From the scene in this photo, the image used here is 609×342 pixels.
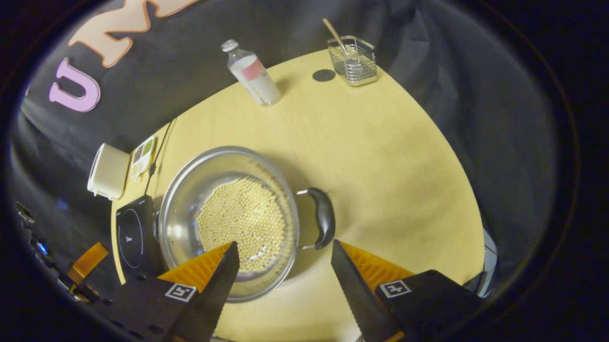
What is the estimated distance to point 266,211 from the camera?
0.29 m

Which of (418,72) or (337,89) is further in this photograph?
(418,72)

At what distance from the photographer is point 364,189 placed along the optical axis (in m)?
0.27

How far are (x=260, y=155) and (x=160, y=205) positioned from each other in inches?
14.59

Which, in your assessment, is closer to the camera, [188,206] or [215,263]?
[215,263]

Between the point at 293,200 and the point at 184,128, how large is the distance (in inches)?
18.87

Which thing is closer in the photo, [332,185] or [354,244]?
[354,244]

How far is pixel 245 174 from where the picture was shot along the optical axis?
0.32 m

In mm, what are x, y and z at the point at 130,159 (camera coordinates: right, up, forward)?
(-765, 59, 530)

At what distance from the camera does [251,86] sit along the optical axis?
32.7 centimetres

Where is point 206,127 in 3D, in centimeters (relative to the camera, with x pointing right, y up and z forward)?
(-26.1, 13.4, 43.0)

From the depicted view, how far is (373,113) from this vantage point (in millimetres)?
316

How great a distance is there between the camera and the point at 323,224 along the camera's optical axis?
19.9 cm

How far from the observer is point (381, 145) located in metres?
0.29

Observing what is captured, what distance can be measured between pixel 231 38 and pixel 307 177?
1.479 ft

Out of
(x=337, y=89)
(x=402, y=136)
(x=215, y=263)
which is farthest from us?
(x=337, y=89)

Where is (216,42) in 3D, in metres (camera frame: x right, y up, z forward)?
(-0.217, 0.390, 0.323)

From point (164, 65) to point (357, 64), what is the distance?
1.642 feet

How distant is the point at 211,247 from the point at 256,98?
1.209 feet

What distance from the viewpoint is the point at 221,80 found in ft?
1.48

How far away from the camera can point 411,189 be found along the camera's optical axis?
9.78 inches

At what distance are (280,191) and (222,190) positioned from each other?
0.15 metres

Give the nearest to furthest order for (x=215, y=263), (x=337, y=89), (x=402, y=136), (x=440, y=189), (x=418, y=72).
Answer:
1. (x=215, y=263)
2. (x=440, y=189)
3. (x=402, y=136)
4. (x=337, y=89)
5. (x=418, y=72)
